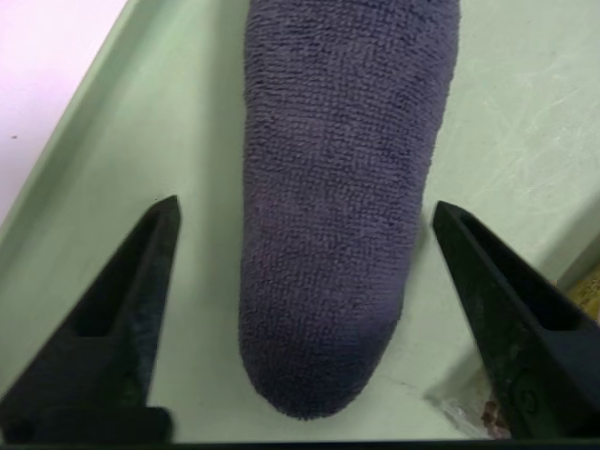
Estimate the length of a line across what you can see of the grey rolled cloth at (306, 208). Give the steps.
Actual span ≈ 4.4 cm
Edge pixels: (244, 207), (420, 210)
Apparent span = √((420 − 244)² + (210 − 207)²) = 176 px
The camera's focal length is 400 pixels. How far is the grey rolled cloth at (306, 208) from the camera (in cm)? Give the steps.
Depth = focal length × actual span ÷ apparent span = 400 × 4.4 ÷ 176 = 10.0 cm
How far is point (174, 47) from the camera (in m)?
0.133
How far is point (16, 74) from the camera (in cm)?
13.8
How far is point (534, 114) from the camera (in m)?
0.130
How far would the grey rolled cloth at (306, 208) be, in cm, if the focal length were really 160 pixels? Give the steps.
Depth = focal length × actual span ÷ apparent span = 160 × 4.4 ÷ 176 = 4.0 cm
